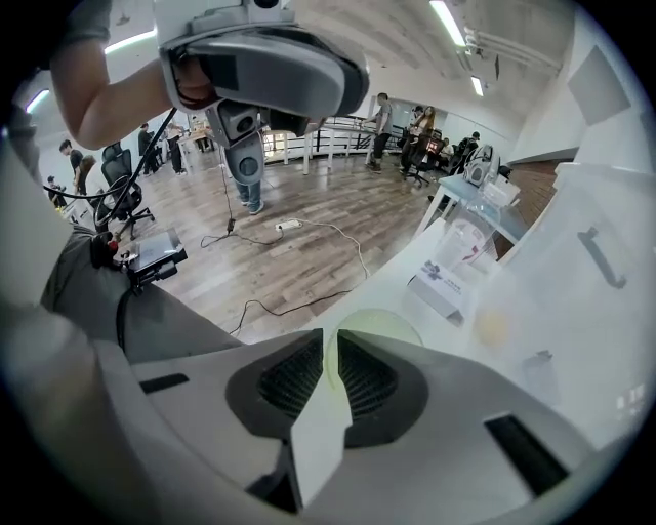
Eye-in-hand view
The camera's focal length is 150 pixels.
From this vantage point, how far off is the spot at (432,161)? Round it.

253 centimeters

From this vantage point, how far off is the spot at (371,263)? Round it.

133 centimeters

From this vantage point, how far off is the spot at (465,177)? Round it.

105 centimeters

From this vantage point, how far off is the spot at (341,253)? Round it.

136 centimeters

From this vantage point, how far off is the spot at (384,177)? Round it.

278 centimeters

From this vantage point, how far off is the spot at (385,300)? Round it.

24 centimeters

